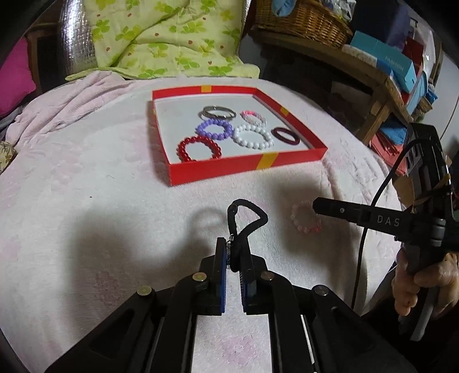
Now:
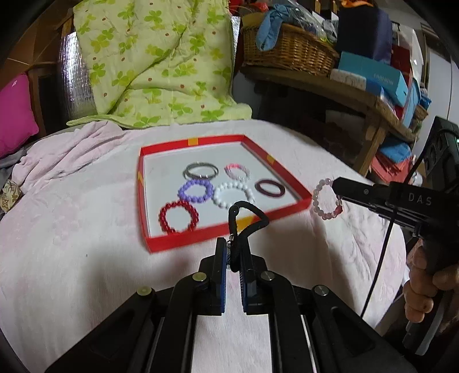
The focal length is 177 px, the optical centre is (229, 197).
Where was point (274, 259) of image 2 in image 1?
[297, 198]
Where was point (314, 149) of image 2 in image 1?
[321, 113]
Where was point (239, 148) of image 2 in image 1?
[251, 100]
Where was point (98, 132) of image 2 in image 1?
[102, 81]
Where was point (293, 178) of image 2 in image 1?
[308, 130]
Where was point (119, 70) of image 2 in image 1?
[125, 25]
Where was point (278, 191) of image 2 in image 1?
[293, 140]
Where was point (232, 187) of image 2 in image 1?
[250, 130]
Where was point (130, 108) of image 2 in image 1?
[135, 61]
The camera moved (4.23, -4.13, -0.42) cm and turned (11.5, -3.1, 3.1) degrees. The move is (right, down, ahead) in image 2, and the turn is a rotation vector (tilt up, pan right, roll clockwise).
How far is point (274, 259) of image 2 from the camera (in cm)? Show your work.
Same point in image 1: (297, 198)
Lens distortion: too large to triangulate
Depth ≈ 21.1 cm
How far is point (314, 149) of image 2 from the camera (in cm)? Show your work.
Same point in image 1: (321, 113)
Lens distortion: too large to triangulate
Depth ≈ 52.8 cm
